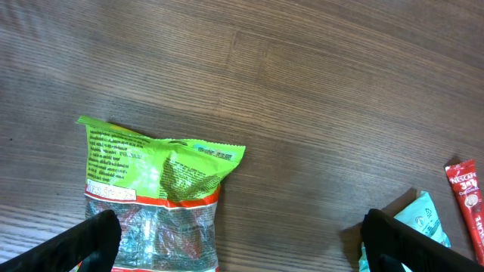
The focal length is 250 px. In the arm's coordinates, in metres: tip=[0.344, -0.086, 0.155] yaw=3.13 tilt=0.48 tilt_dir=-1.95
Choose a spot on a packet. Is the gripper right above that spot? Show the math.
Packet: pixel (153, 177)
Spot straight below the gripper: (214, 170)
Error right in the image ≈ -0.053 m
Error up in the image ≈ -0.004 m
Image right, in the arm's axes = (cos(yaw), sin(yaw)) = (cos(3.13), sin(3.13)) = (-1.000, 0.012)
Image up, in the arm's axes = (-sin(yaw), cos(yaw)) = (-0.012, -1.000)
Move = error right × image right + error up × image up = -0.053 × (-1.000, 0.012) + (-0.004) × (-0.012, -1.000) = (0.053, 0.003) m
Target = tip + move = (0.344, -0.086) + (0.053, 0.003) = (0.397, -0.083) m
Length of the move = √(0.053² + 0.003²) = 0.053 m
Lined up (within 0.02 m)? 0.053 ≥ 0.02, so no
